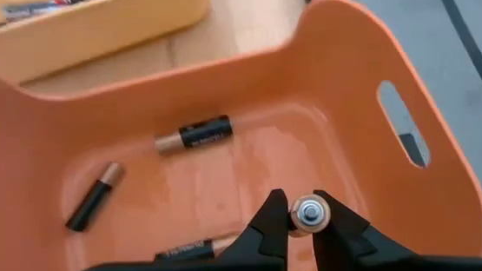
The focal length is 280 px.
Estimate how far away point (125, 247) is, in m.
0.156
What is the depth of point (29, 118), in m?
0.136
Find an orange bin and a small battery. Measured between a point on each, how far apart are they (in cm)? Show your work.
Orange bin: pixel (315, 141), depth ~ 18.5 cm
Small battery: pixel (209, 131), depth ~ 17.5 cm
Offset in the image plane ~ 6.7 cm
Depth offset = 18.5 - 17.5 = 1.0 cm
Distance = sqrt(offset in the image plane**2 + depth offset**2) = sqrt(6.7**2 + 1.0**2) = 6.8 cm
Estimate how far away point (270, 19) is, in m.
0.220
